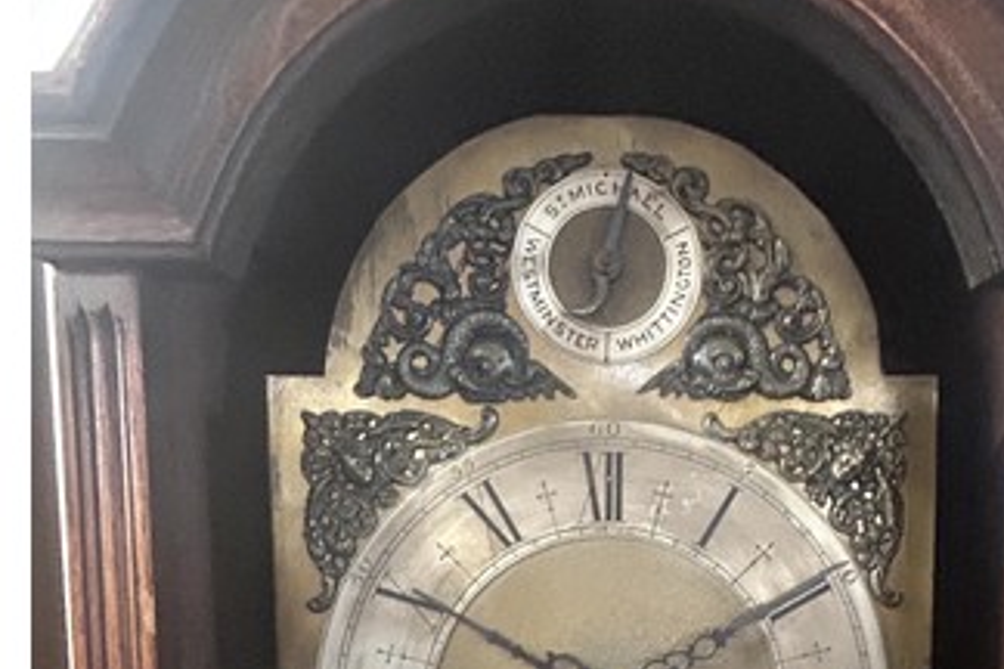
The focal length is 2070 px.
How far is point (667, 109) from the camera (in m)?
0.917
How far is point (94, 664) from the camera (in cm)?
83.1
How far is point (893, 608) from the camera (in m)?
0.919
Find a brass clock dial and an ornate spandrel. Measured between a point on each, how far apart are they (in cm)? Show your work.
Brass clock dial: at (605, 602), depth ~ 91.3 cm
Ornate spandrel: at (463, 305), depth ~ 91.3 cm
Gap in the image plane ~ 14.6 cm
Depth gap = 91.3 - 91.3 = 0.0 cm
Distance = sqrt(gap in the image plane**2 + depth gap**2) = sqrt(14.6**2 + 0.0**2) = 14.6 cm
